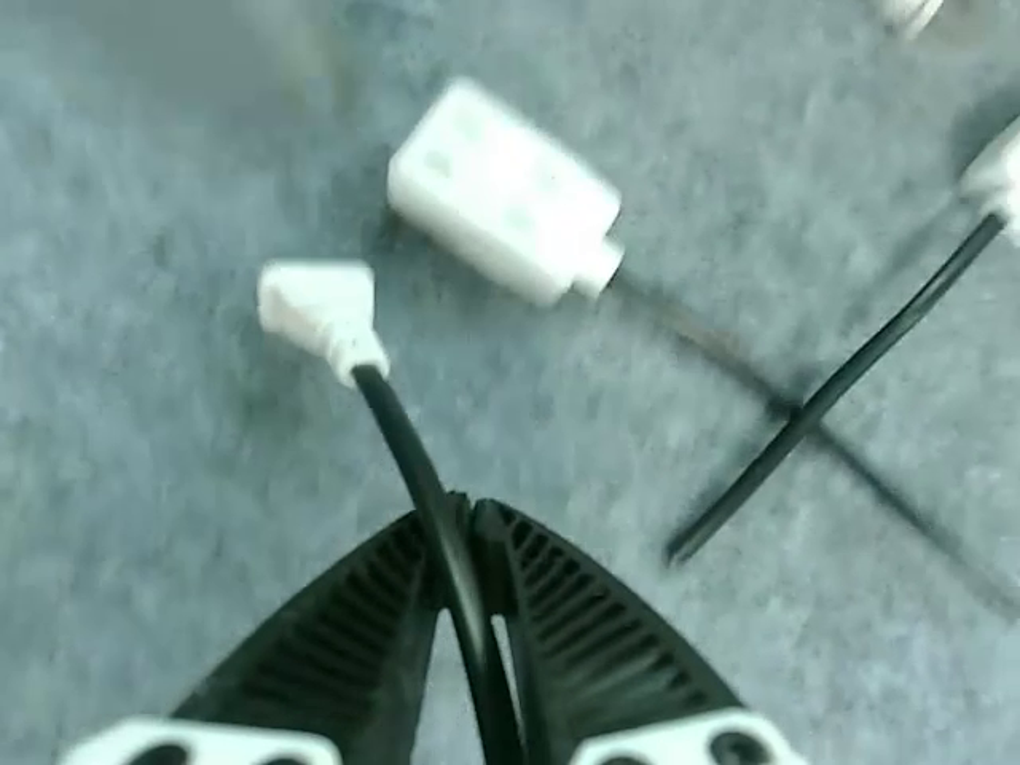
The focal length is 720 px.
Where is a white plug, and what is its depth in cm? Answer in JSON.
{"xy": [480, 179], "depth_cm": 16.1}
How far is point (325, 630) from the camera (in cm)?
9.2
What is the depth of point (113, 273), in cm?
16.4
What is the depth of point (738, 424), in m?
0.180
